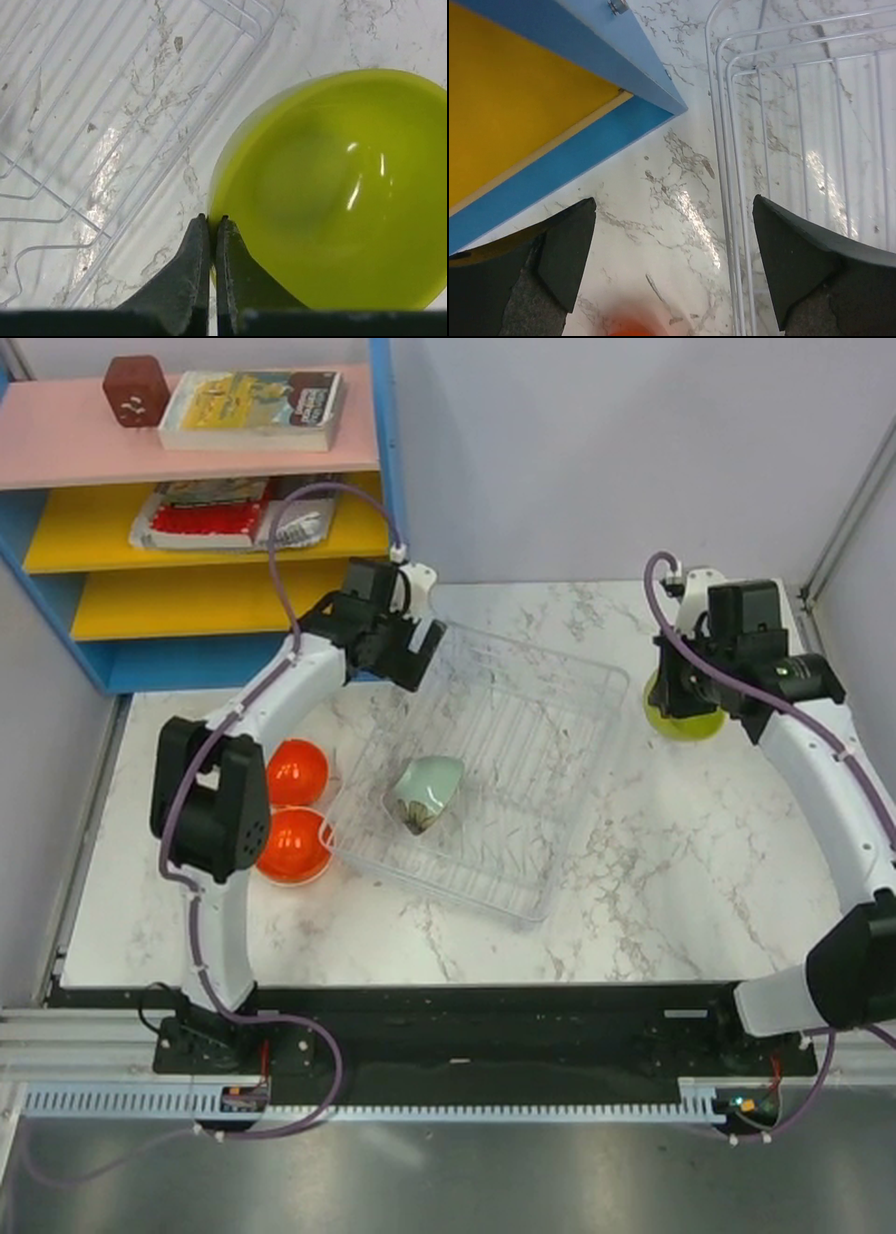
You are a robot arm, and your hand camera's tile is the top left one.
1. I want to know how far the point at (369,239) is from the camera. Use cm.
20.1
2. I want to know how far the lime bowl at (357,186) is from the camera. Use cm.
20.1
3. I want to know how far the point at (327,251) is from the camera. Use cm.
20.3
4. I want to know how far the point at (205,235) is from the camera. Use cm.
12.7
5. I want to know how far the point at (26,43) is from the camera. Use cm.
36.7
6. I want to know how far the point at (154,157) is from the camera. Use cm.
36.2
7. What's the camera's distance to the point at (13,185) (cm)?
37.6
